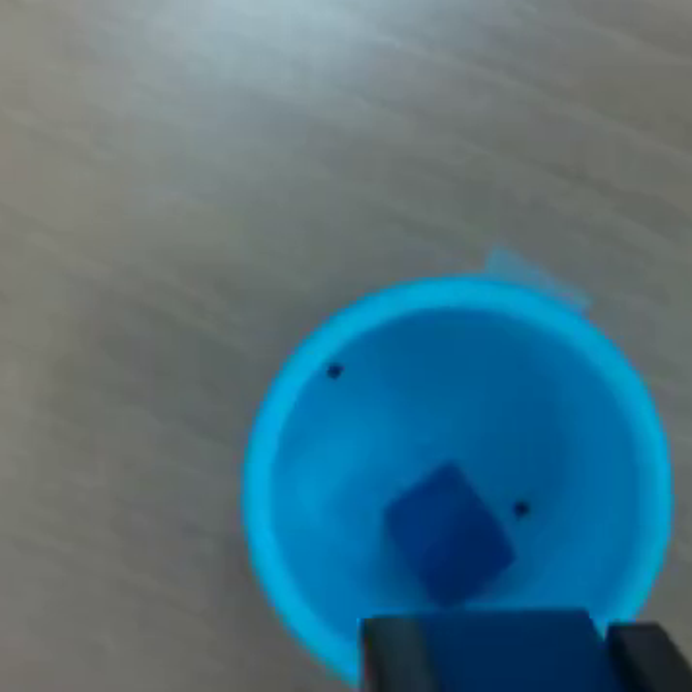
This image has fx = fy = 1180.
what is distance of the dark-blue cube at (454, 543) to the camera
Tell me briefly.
Maybe 33 cm.
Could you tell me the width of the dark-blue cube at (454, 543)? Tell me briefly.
Best guess: 3 cm.
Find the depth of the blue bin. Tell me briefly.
Close to 34 cm.
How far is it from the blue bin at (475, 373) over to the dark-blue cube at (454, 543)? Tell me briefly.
About 5 cm, straight-line.
